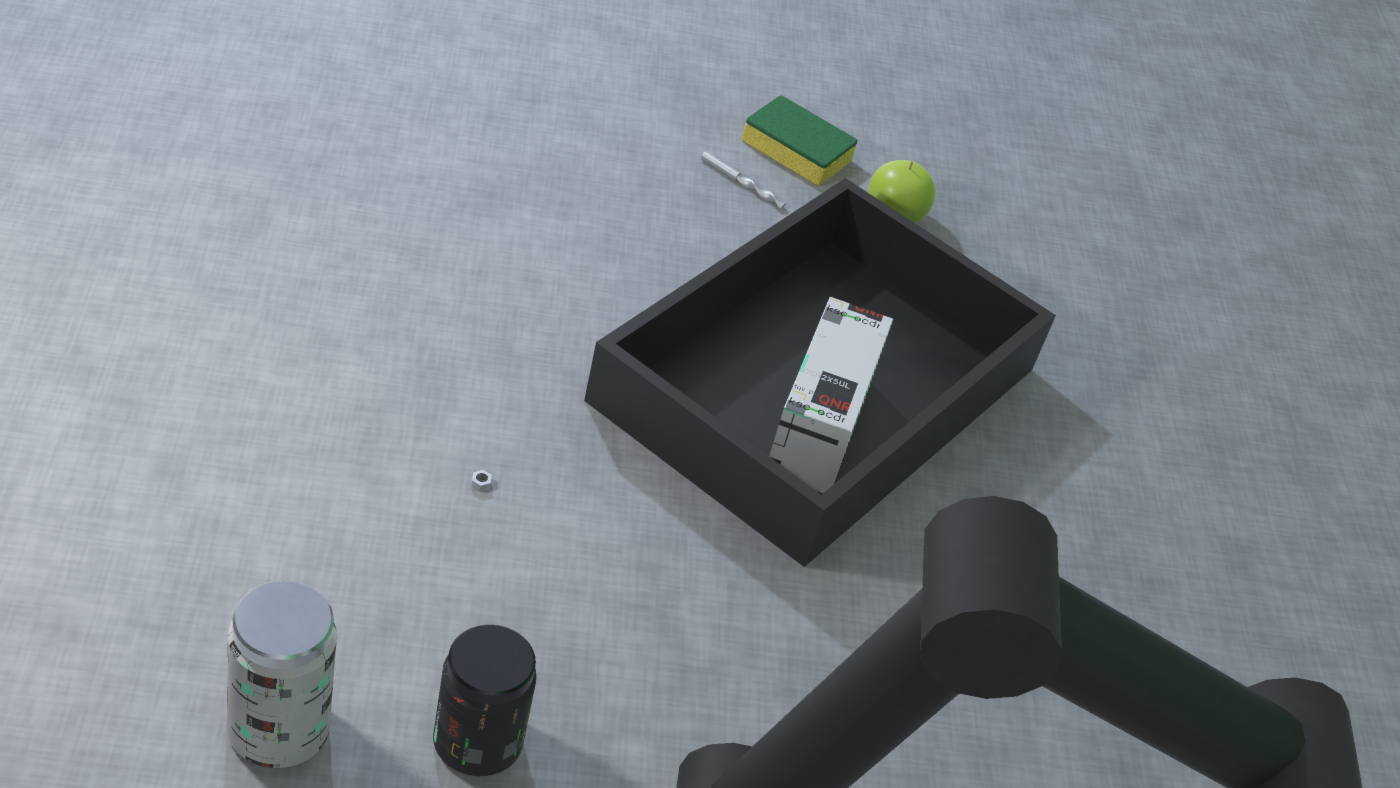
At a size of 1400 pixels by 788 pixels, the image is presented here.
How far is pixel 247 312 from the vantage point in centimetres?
169.5

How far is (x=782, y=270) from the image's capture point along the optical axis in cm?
185.8

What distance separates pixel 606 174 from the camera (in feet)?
6.349

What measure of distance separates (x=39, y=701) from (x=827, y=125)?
104.0 centimetres

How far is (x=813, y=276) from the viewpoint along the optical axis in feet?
6.154

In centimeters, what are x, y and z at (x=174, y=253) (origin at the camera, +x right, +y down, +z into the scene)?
(-49.1, -13.1, 173.2)

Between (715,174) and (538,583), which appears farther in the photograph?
(715,174)

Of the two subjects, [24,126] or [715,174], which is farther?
[715,174]

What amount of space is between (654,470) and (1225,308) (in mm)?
697

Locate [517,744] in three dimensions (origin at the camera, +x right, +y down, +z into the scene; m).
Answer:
(-0.136, 0.262, 1.385)

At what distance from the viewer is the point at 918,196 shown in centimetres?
192.1

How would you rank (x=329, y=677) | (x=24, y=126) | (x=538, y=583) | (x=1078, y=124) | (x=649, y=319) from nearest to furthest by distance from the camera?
(x=329, y=677) < (x=538, y=583) < (x=649, y=319) < (x=24, y=126) < (x=1078, y=124)

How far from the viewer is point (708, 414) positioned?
5.267 feet

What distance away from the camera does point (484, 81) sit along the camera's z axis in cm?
201.0

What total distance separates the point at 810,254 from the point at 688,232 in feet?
0.415

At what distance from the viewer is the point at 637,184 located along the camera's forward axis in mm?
1933

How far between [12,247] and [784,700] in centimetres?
82.1
